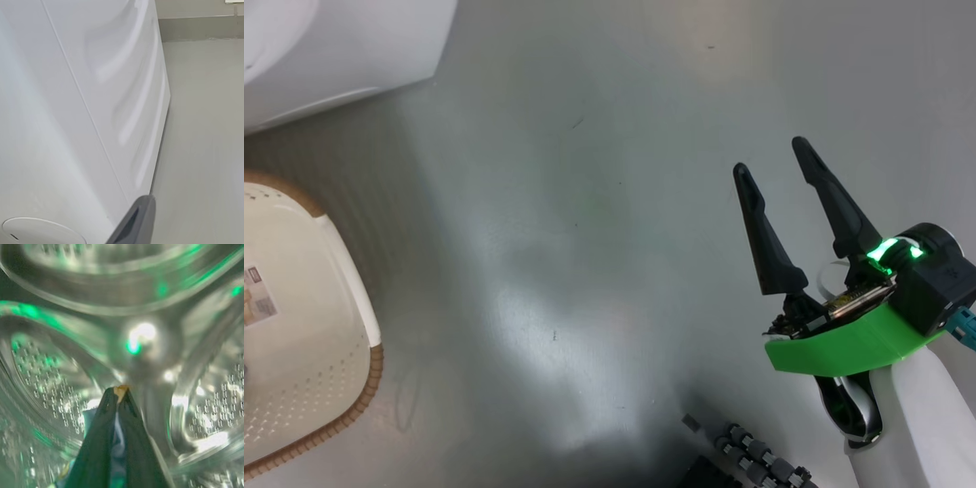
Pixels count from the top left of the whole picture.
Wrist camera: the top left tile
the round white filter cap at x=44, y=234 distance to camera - 40.3 cm
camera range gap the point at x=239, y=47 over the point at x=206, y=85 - 11.9 cm
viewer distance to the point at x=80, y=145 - 28.7 cm
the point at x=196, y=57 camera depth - 87.8 cm
